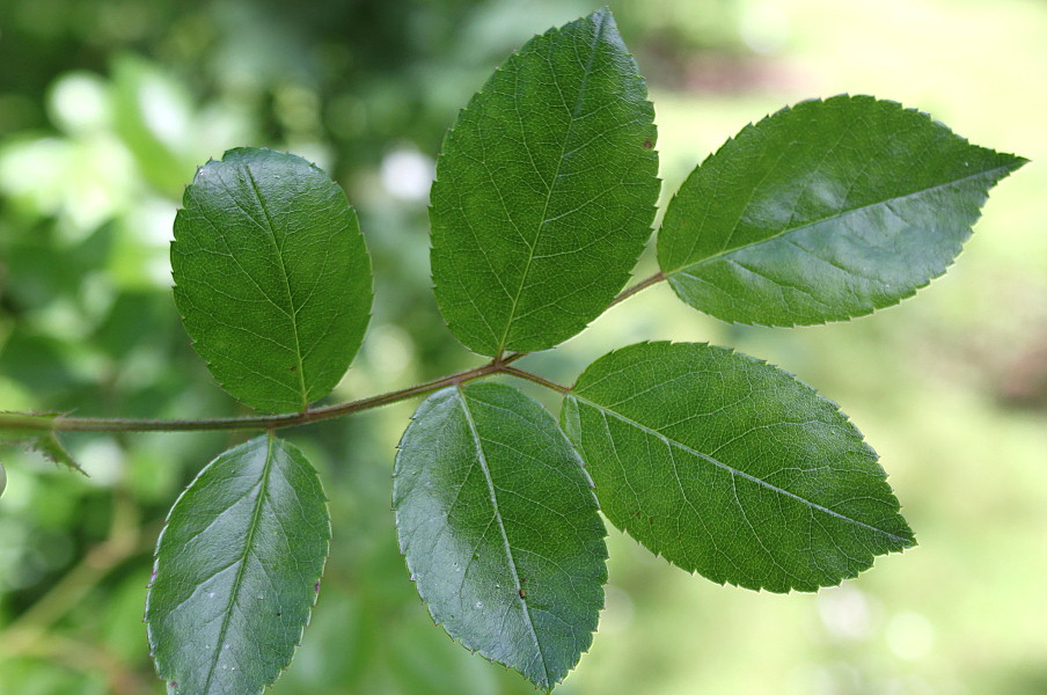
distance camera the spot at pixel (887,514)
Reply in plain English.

The spot at pixel (887,514) lies at roughly 0.135 meters from the camera.

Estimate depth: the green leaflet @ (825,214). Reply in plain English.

The camera sees the green leaflet @ (825,214) at a depth of 0.146 meters.

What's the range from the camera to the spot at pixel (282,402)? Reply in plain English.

Relative to the camera, the spot at pixel (282,402) sits at a depth of 0.152 meters.

